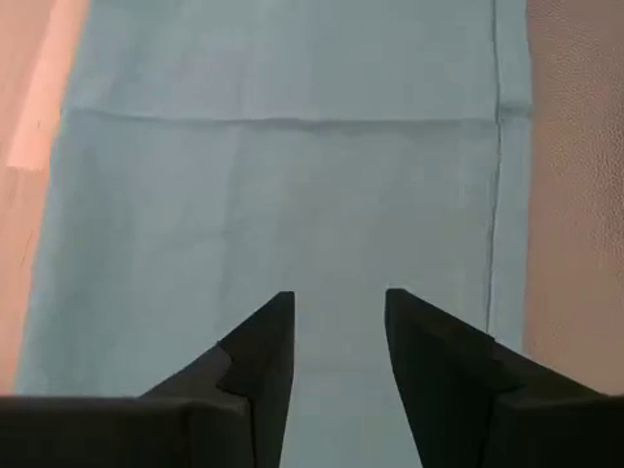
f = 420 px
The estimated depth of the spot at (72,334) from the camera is 20.9 cm.
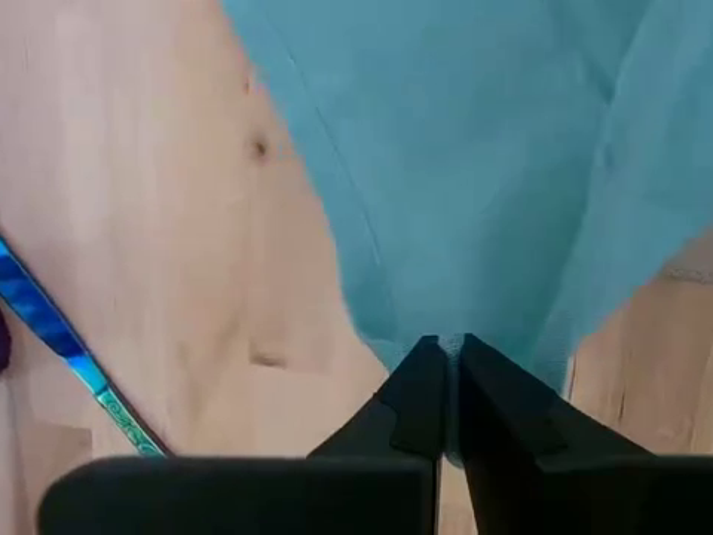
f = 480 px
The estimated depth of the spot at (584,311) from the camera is 18.6 cm.
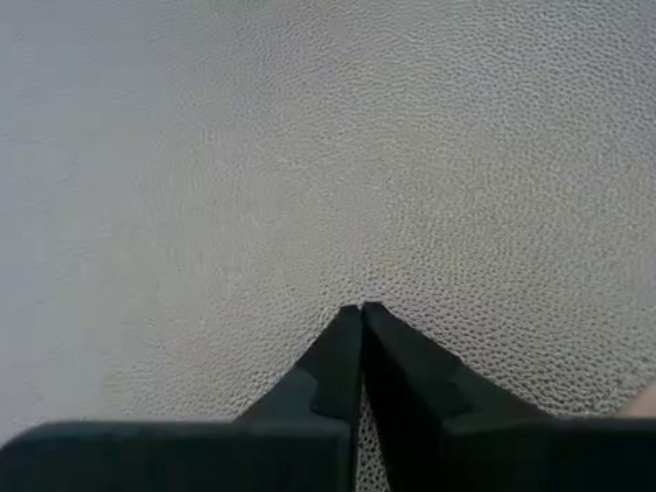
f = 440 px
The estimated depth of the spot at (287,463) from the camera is 3.5 cm.
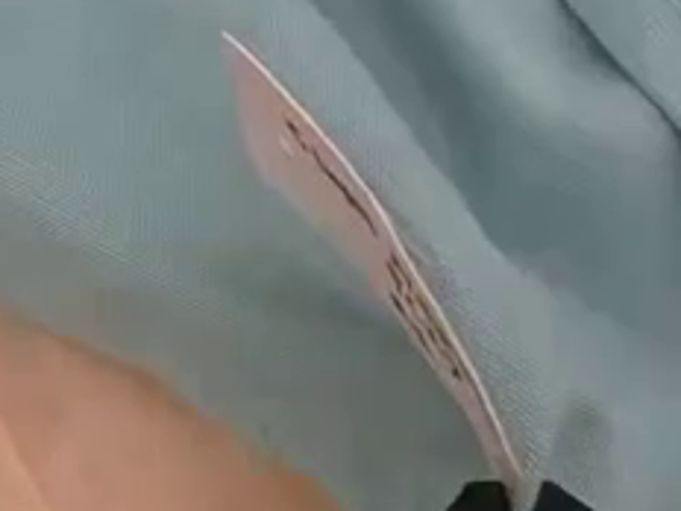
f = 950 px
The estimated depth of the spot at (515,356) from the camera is 17.2 cm.
